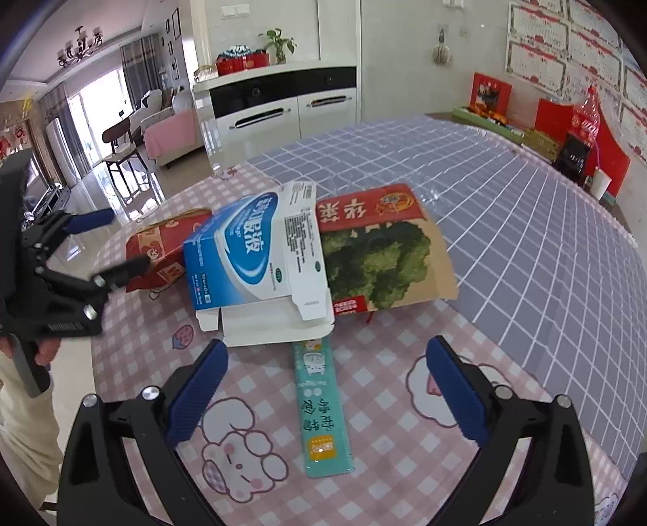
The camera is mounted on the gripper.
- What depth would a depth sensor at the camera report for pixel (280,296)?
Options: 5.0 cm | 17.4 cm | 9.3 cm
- 17.4 cm
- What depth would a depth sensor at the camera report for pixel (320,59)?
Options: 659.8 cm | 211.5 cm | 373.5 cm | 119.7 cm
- 119.7 cm
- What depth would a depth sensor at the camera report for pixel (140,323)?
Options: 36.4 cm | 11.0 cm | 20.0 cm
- 20.0 cm
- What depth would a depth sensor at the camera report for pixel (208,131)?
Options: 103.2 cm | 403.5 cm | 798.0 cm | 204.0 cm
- 103.2 cm
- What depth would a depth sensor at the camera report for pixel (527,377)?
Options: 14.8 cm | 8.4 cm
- 14.8 cm
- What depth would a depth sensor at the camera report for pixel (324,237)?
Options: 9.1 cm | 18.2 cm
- 18.2 cm
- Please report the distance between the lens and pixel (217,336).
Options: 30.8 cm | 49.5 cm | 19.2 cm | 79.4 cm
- 19.2 cm
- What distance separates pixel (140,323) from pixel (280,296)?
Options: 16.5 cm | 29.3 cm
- 16.5 cm
